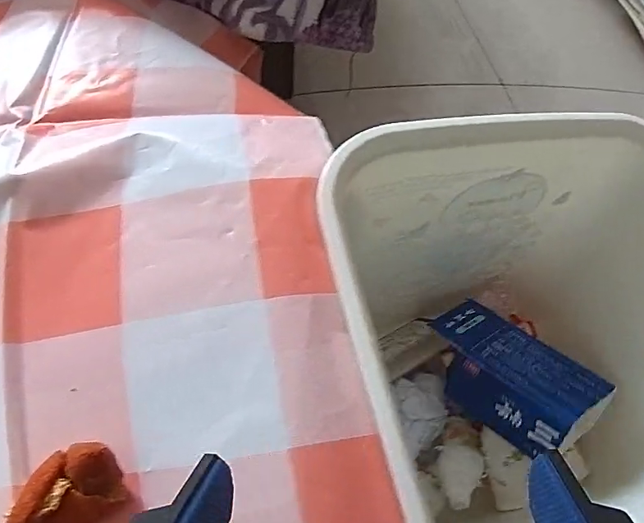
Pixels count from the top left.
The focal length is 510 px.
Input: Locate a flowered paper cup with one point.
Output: I'd need a view that shows the flowered paper cup, and this one doesn't.
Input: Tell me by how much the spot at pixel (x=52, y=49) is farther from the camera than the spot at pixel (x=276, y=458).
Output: Just about 9.8cm.
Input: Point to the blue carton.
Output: (x=519, y=387)
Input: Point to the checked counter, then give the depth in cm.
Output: (x=5, y=252), 19.5cm
